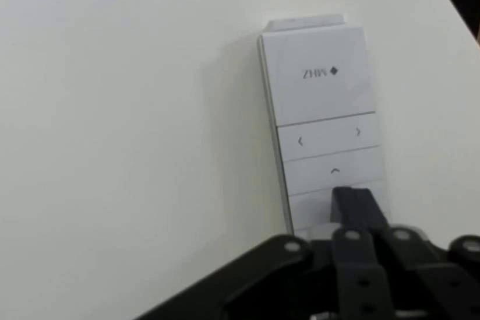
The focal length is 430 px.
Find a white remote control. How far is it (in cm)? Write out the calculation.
Position in the image: (313, 46)
Edges: (274, 132), (376, 115)
Size in pixels = sqrt((376 - 274)**2 + (132 - 115)**2) = 103 px
Actual size ~ 4.2 cm
Distance = focal length * actual size / size in pixels = 430 * 4.2 / 103 = 17.5 cm
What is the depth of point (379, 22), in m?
0.188
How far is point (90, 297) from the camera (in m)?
0.171
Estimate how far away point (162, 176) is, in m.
0.174
